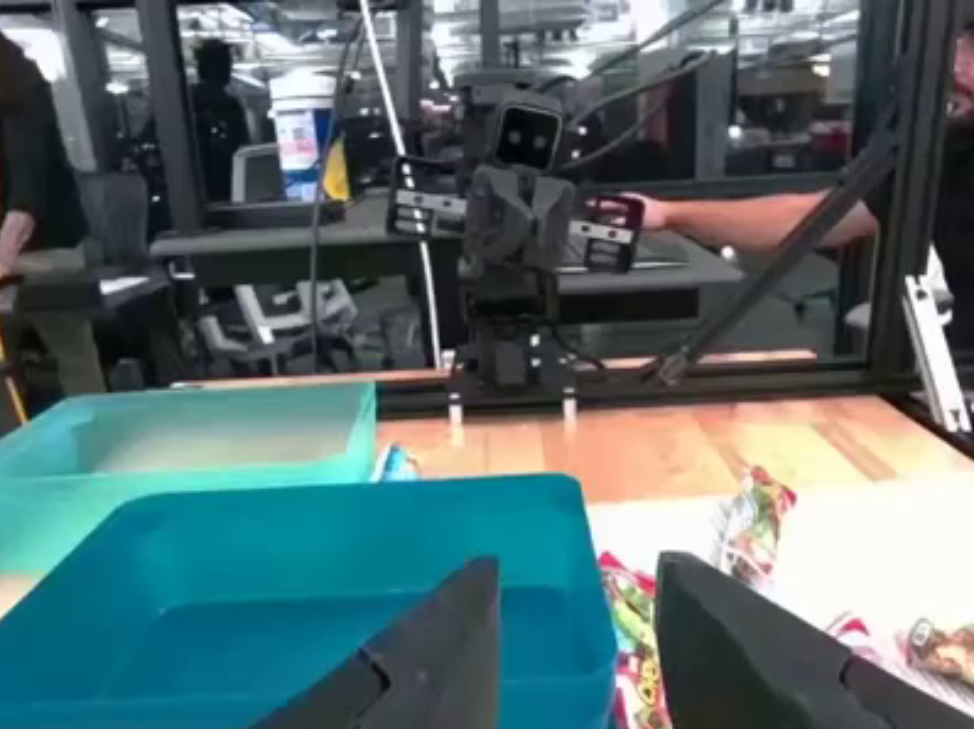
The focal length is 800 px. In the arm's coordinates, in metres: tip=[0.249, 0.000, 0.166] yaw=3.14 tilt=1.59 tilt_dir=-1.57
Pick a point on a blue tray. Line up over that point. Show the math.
Blue tray: pixel (226, 587)
Spot straight below the gripper: below the picture
Error right in the picture ~ -0.187 m
Error up in the picture ~ 0.320 m
Picture right, in the arm's axes = (cos(yaw), sin(yaw)) = (cos(3.14), sin(3.14)) = (-1.000, 0.002)
Picture up, in the arm's axes = (-sin(yaw), cos(yaw)) = (-0.002, -1.000)
Move = error right * picture right + error up * picture up = -0.187 * (-1.000, 0.002) + 0.320 * (-0.002, -1.000) = (0.186, -0.320) m
Target = tip + move = (0.249, 0.000) + (0.186, -0.320) = (0.435, -0.320) m
Length of the move = sqrt(0.186**2 + (-0.320)**2) = 0.370 m
Lined up to begin with (within 0.02 m)? 0.370 >= 0.02, so no
